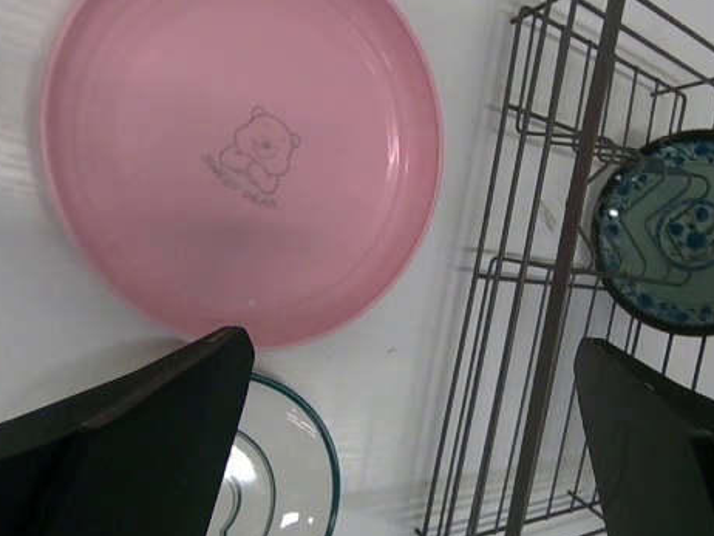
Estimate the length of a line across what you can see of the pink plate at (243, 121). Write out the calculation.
Real size ≈ 19.4 cm
Edge pixels: (44, 133), (441, 133)
Size in pixels = 441 − 44 = 397 px
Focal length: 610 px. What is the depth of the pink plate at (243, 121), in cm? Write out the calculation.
Depth = focal length × real size ÷ size in pixels = 610 × 19.4 ÷ 397 = 29.8 cm
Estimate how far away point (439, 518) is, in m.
0.44
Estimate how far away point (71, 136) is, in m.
0.24
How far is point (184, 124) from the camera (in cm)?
27.8
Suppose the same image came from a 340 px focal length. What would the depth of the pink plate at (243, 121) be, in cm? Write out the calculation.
Depth = focal length × real size ÷ size in pixels = 340 × 19.4 ÷ 397 = 16.6 cm
